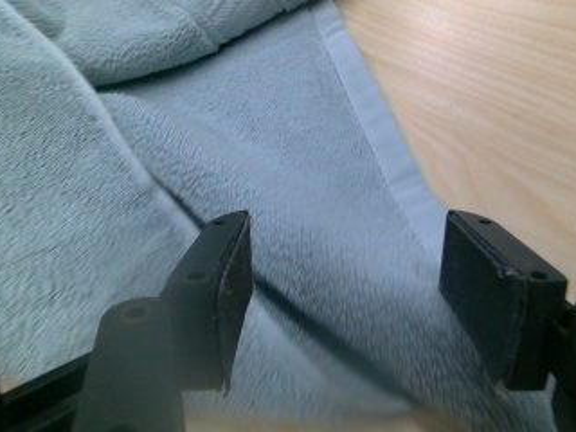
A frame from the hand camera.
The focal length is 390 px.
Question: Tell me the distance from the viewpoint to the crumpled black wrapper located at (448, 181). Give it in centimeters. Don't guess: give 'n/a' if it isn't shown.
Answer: n/a

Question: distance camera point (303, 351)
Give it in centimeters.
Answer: 12.1 cm

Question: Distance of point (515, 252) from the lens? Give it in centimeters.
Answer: 7.7 cm

